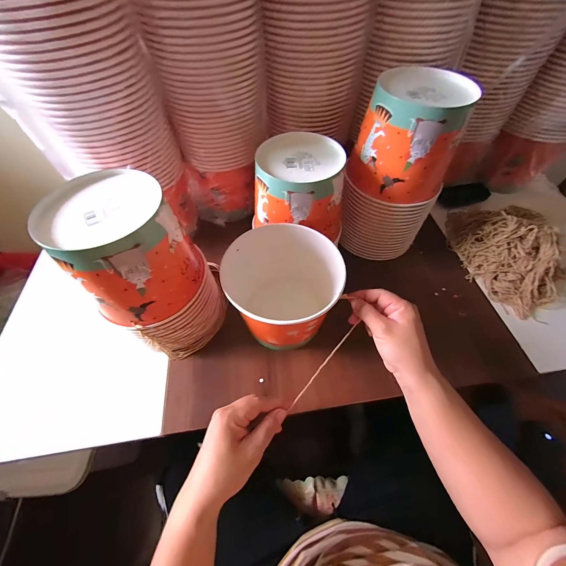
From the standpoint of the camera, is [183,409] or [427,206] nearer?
[183,409]

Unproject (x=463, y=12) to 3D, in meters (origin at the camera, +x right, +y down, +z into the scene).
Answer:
(0.243, -0.364, 0.349)

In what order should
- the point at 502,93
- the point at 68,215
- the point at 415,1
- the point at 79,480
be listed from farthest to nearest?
the point at 79,480 → the point at 502,93 → the point at 415,1 → the point at 68,215

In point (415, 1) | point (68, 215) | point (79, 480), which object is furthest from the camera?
point (79, 480)

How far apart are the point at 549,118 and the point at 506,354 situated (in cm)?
45.3

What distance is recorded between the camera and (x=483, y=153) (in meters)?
0.561

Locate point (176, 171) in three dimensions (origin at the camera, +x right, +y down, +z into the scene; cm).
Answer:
(-18.3, -19.1, 44.4)

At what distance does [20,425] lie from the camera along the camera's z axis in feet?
1.427

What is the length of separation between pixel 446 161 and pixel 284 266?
282 millimetres

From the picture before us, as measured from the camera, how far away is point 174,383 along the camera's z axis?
1.278ft

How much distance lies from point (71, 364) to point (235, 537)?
0.462 m

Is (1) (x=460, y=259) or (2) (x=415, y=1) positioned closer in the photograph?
(2) (x=415, y=1)

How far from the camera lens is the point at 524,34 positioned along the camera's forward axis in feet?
1.253

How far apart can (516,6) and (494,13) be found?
0.083ft

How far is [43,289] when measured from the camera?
516mm

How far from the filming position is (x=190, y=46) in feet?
1.088

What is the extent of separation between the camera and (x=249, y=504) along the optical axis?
506mm

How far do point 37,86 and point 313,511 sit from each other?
2.530ft

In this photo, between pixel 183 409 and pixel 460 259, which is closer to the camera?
pixel 183 409

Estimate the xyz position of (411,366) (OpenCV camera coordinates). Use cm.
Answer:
(14.6, 9.4, 29.5)

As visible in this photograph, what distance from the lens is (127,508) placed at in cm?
92.1

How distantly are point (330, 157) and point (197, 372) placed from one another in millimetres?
385

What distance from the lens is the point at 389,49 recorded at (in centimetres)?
39.5
